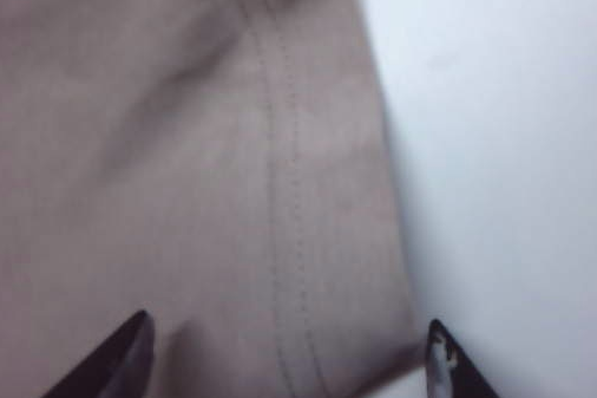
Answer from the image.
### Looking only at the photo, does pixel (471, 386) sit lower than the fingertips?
yes

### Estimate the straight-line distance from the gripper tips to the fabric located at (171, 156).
5.9 cm

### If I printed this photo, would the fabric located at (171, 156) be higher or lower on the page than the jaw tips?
higher

